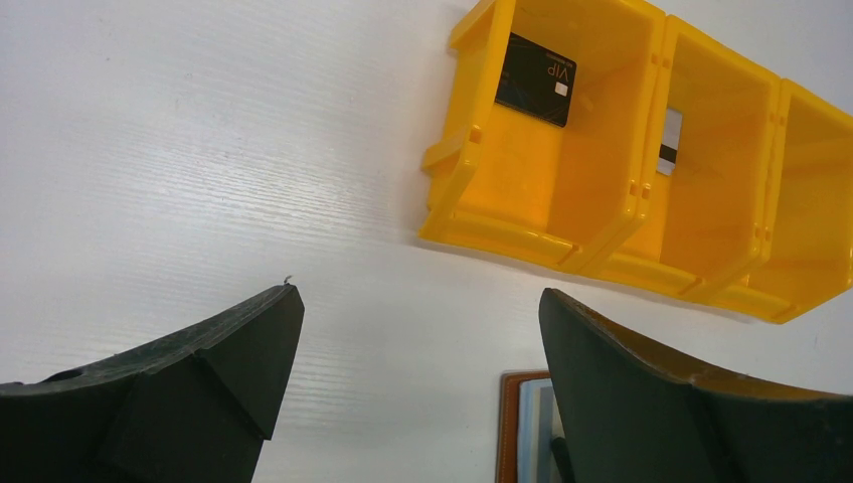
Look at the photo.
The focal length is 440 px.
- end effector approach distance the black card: 9 inches
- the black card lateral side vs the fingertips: Right
